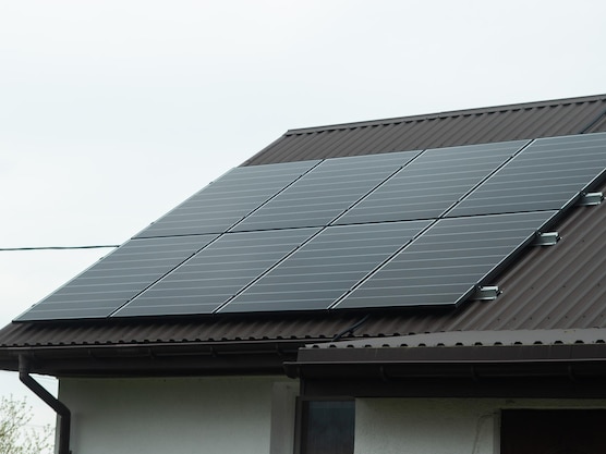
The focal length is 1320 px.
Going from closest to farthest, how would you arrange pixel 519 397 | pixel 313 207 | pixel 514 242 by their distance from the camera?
pixel 519 397, pixel 514 242, pixel 313 207

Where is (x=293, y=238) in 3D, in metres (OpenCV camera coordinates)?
(-0.10, 0.13, 14.70)

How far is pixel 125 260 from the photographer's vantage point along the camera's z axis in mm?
15713

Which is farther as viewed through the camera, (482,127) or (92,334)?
(482,127)

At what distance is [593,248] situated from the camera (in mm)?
12898

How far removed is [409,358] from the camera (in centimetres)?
1088

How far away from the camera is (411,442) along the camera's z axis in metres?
11.4

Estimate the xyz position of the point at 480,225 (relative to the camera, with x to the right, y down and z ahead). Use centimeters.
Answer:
(182, -1, 1362)

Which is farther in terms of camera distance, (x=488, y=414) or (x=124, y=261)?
(x=124, y=261)

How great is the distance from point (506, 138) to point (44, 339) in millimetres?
6326

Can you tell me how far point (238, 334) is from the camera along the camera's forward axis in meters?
13.1

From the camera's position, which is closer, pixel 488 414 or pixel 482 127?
pixel 488 414

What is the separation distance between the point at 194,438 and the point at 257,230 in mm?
2754

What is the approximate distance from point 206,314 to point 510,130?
5516 mm

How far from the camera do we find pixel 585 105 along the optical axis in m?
17.3

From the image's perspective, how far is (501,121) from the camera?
17560 mm

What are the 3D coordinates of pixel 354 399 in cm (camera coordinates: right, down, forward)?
(48, 158, 1215)

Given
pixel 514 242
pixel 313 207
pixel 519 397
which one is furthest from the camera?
pixel 313 207

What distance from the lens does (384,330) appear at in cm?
1238

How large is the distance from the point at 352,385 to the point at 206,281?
3183 mm

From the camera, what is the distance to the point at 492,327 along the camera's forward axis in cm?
1186

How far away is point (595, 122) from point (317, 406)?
5521 mm

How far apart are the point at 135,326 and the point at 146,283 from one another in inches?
31.4
